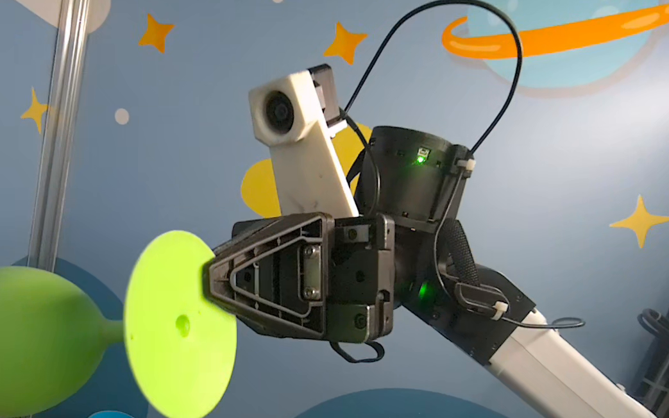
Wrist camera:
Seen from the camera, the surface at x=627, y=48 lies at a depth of 0.72 meters.
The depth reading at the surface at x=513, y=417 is 0.73 meters.
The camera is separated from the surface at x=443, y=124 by 0.72 meters.
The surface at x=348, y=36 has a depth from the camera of 0.71 meters.
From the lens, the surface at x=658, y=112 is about 0.72 meters away.
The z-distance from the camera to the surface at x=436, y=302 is 0.34 meters.
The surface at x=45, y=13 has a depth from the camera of 0.64 meters.
